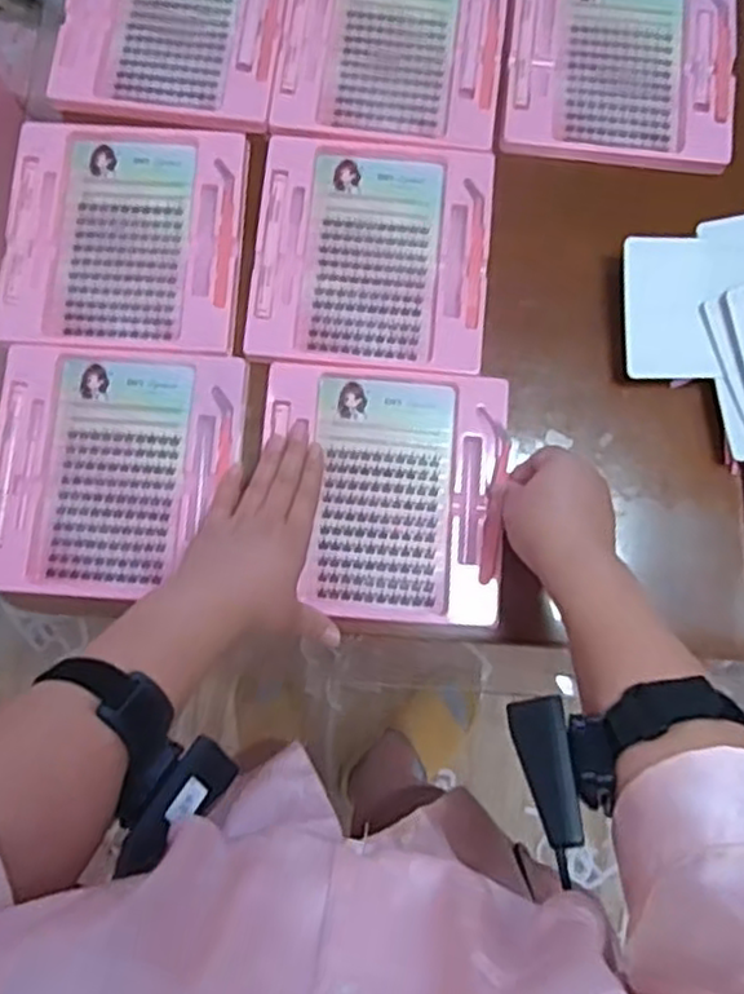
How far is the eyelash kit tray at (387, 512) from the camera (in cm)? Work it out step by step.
Edge pixels: (387, 372), (387, 625)
Actual span ≈ 19.8 cm
Apparent span = 625 - 372 = 253 px
Focal length ≈ 840 px
Depth = focal length × actual span / apparent span = 840 × 19.8 / 253 = 65.7 cm
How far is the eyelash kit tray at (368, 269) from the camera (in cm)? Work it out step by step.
Edge pixels: (254, 246), (488, 264)
Actual span ≈ 19.5 cm
Apparent span = √((488 - 254)² + (264 - 246)²) = 235 px
Depth = focal length × actual span / apparent span = 840 × 19.5 / 235 = 69.7 cm
